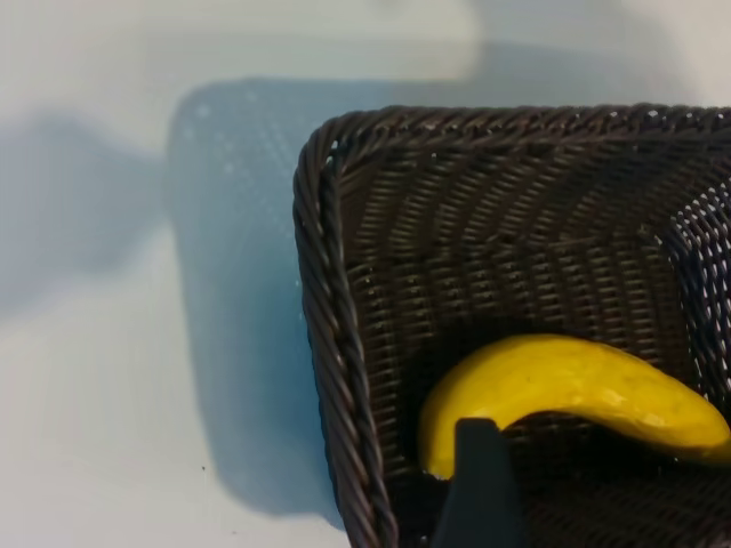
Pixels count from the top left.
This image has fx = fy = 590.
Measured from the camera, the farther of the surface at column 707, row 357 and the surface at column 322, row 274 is the surface at column 707, row 357.
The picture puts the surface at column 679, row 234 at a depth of 24.0 centimeters.
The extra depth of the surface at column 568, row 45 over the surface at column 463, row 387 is 8.5 centimeters.
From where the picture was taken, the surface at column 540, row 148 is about 17.7 centimeters away.
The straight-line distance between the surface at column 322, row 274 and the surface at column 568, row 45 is 19.4 centimeters.
